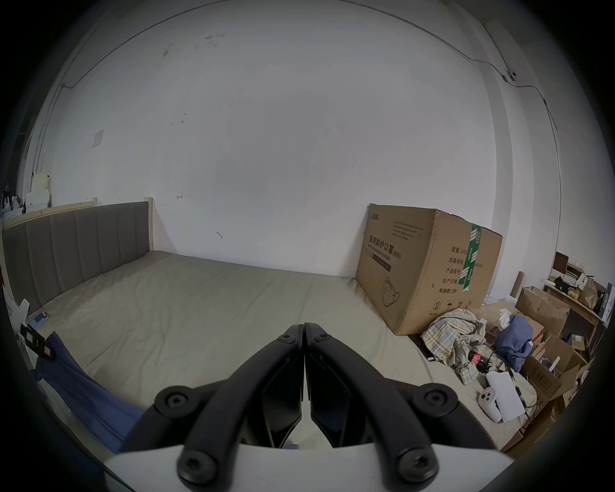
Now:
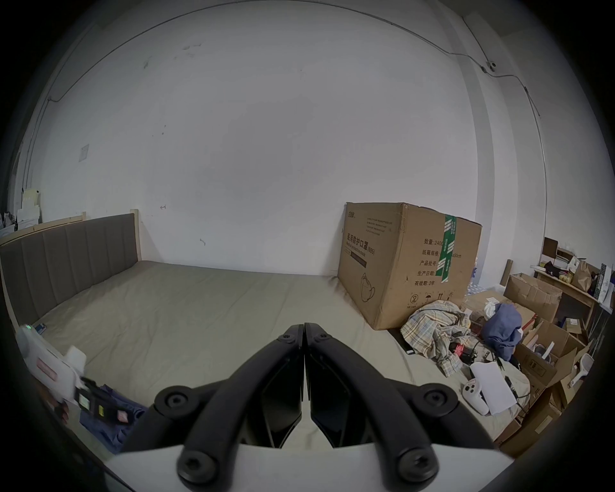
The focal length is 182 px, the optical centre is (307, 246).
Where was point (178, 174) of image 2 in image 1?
[197, 164]
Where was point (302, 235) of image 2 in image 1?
[323, 234]
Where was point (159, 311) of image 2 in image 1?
[172, 305]
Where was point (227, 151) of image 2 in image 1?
[250, 143]
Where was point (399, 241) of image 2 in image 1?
[429, 248]
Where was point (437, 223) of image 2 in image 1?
[464, 231]
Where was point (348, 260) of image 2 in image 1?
[370, 263]
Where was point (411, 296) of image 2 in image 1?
[434, 303]
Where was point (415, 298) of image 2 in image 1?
[438, 305]
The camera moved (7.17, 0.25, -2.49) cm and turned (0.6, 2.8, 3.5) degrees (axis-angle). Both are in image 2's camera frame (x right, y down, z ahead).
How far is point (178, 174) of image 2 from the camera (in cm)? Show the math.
Same point in image 1: (197, 164)
Lens distortion: too large to triangulate
Depth by eye ≈ 96.5 cm
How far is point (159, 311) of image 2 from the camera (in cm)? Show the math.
Same point in image 1: (172, 305)
Lens distortion: too large to triangulate
Depth by eye ≈ 54.7 cm
